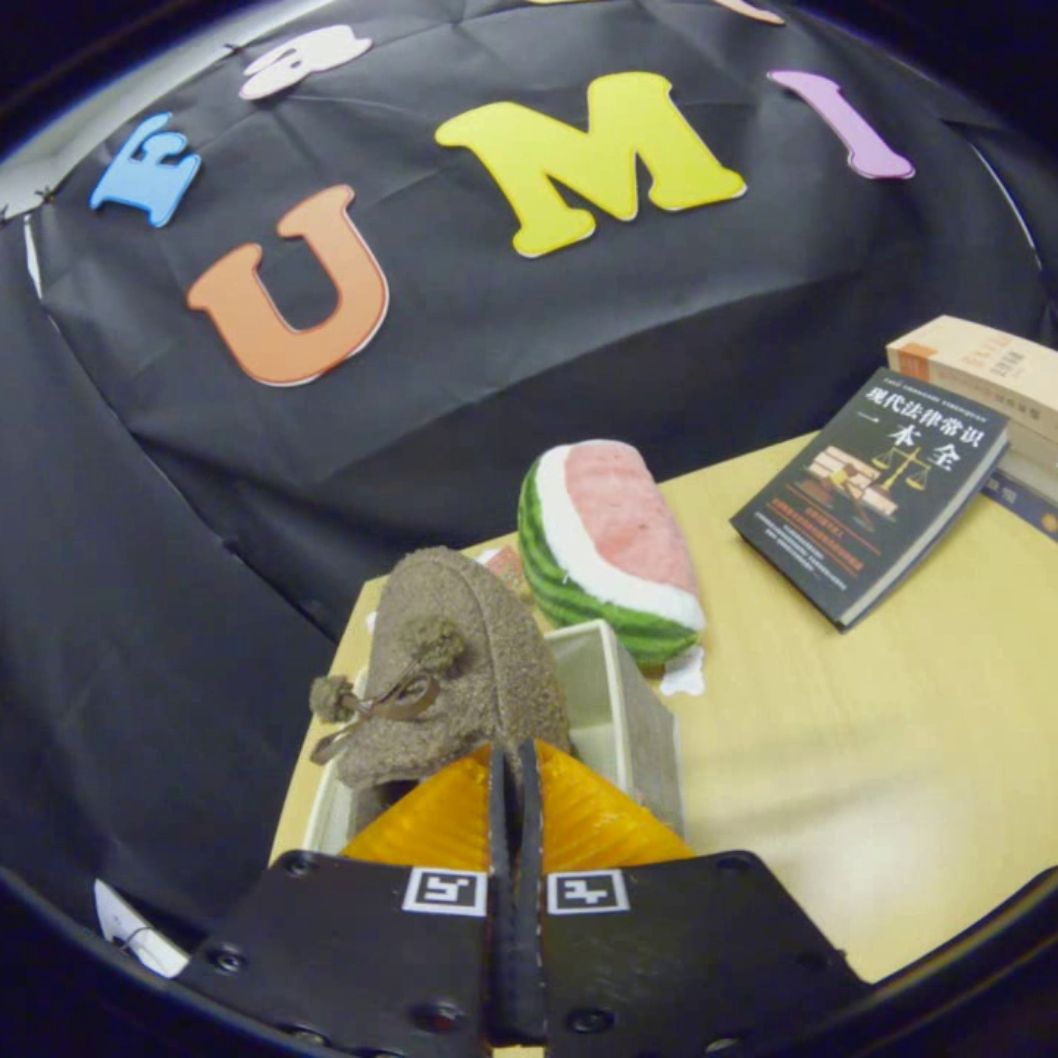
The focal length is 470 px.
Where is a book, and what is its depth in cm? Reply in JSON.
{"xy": [850, 516], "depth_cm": 35.6}
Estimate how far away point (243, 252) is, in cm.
47.8
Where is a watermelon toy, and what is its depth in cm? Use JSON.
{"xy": [601, 538], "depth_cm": 38.3}
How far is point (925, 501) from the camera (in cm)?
30.0
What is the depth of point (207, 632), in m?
0.679
